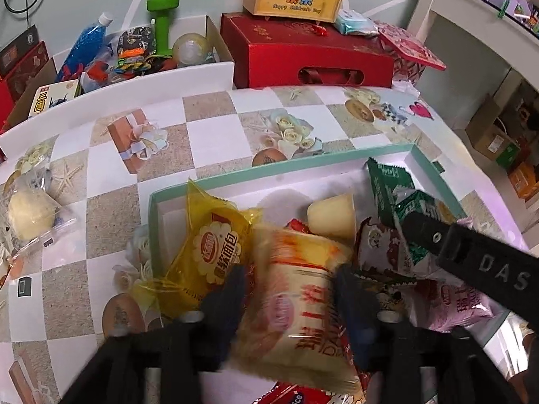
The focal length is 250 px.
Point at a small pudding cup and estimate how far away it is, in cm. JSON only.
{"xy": [332, 214], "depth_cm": 19.3}
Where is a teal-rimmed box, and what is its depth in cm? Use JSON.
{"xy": [273, 168], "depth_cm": 21.9}
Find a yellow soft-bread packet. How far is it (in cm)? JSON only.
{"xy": [212, 248], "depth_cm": 14.8}
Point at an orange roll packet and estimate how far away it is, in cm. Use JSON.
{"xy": [301, 305], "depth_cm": 10.2}
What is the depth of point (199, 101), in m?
0.28
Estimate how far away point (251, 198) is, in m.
0.23
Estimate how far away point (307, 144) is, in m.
0.28
